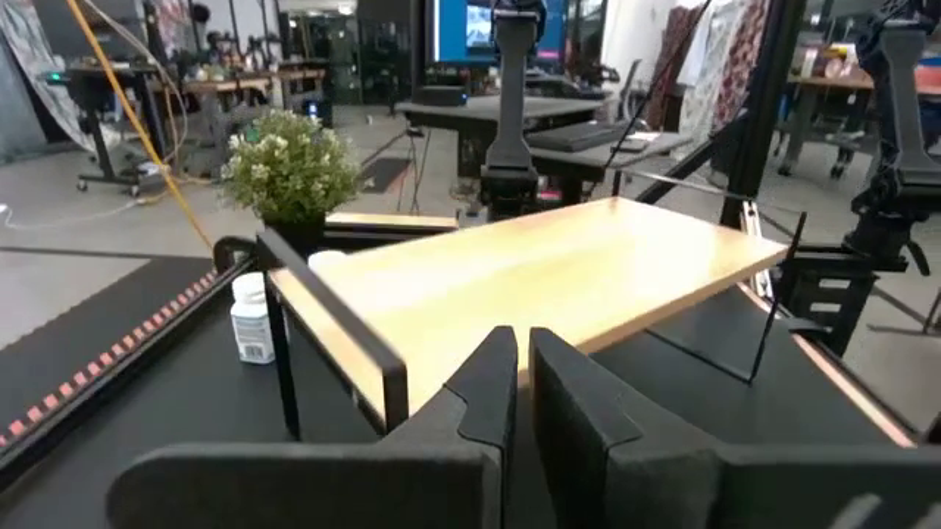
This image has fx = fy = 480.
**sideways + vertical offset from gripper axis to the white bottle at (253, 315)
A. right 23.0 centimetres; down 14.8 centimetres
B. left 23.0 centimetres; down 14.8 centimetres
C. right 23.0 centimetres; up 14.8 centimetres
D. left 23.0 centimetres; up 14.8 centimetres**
B

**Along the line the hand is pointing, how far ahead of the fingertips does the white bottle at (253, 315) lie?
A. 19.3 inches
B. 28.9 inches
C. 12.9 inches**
C

